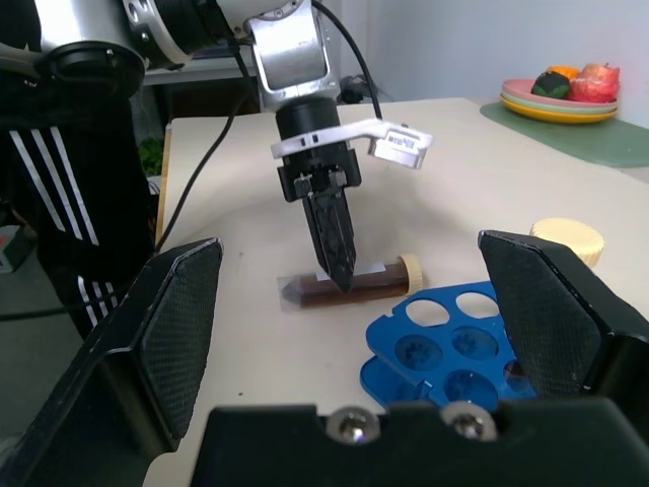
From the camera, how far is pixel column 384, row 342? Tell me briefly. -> The depth is 8.9 in.
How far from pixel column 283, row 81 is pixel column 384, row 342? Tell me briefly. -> Estimated: 7.3 in.
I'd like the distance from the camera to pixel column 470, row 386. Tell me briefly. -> Approximately 8.2 in.
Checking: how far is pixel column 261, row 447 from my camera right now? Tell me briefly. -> Depth: 1.7 in.
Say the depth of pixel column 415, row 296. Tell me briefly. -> Looks like 10.1 in.
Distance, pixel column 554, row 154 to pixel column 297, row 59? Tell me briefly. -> Roughly 18.8 in in a straight line.
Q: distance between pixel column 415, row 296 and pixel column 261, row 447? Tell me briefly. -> roughly 8.8 in
